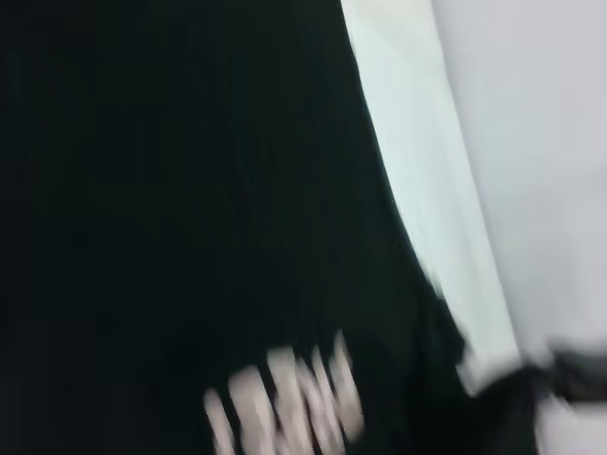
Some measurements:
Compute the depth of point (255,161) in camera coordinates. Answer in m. about 0.415m
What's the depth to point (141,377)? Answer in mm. about 279mm
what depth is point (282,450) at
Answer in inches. about 14.0in
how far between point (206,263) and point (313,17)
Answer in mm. about 304mm
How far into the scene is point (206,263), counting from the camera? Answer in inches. about 13.4in
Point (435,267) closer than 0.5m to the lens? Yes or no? no
